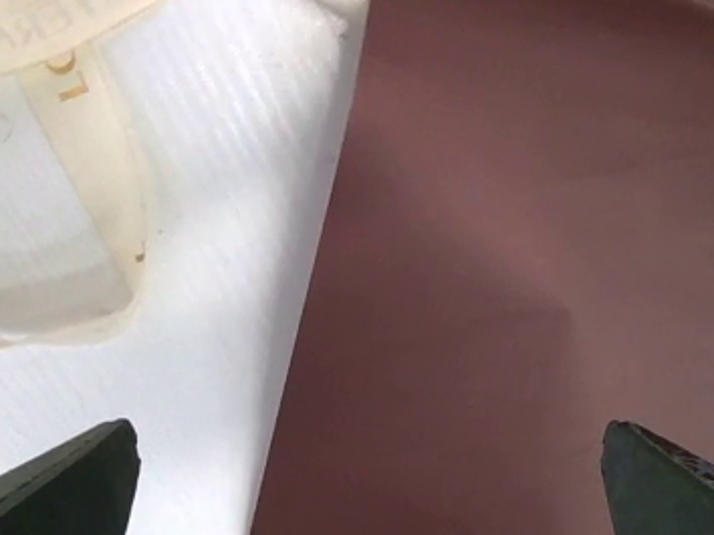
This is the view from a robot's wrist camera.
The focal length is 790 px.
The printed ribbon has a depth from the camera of 0.22 m.
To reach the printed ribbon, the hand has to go left.
